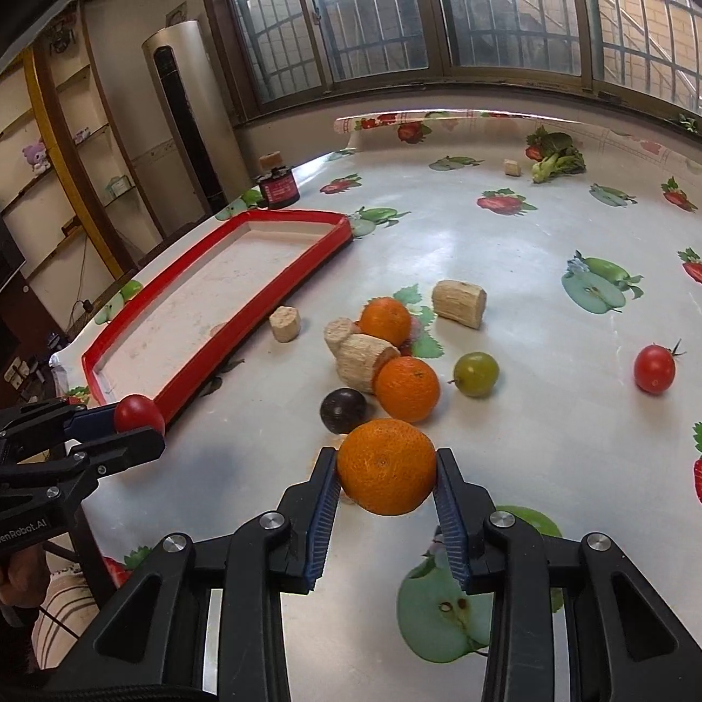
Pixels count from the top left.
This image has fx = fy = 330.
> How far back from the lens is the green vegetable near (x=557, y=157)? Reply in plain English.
I'd estimate 39.8 cm.
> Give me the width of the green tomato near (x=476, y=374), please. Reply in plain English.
About 2.6 cm.
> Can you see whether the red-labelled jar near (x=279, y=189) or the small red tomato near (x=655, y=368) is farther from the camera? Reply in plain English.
The red-labelled jar lies farther out.
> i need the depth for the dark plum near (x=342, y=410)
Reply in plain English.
It's about 18.0 cm away.
